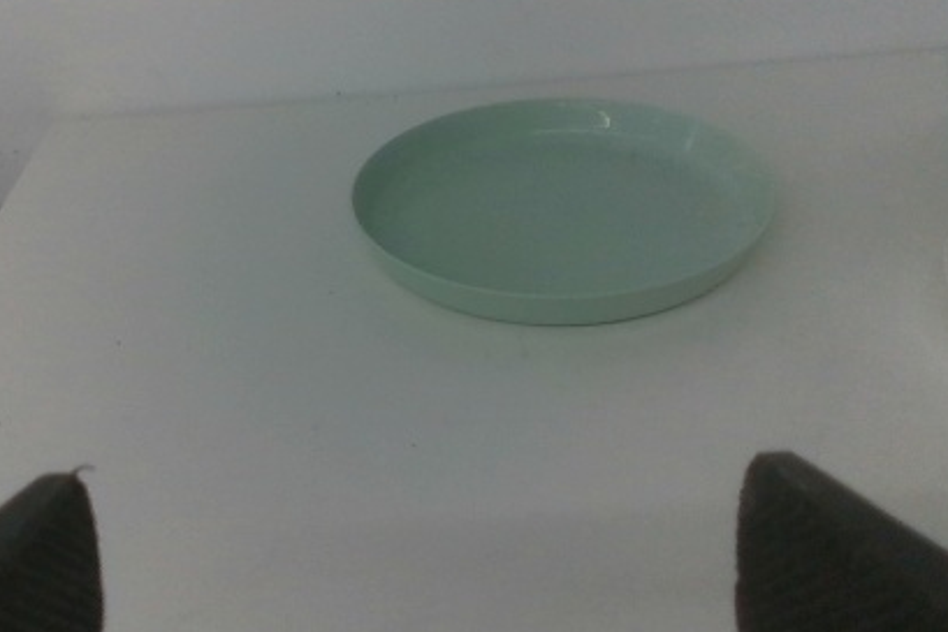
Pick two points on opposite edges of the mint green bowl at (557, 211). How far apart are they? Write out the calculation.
Actual size: about 18.1 cm
Edges: (355, 211), (773, 211)
Size in the image = 773 - 355 = 418 px
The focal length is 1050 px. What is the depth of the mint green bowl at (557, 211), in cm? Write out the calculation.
Depth = focal length * actual size / size in the image = 1050 * 18.1 / 418 = 45.5 cm
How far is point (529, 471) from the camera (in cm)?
34.0
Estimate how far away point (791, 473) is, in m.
0.11
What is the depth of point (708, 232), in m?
0.45
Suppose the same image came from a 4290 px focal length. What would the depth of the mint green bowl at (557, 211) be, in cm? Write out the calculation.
Depth = focal length * actual size / size in the image = 4290 * 18.1 / 418 = 185.8 cm
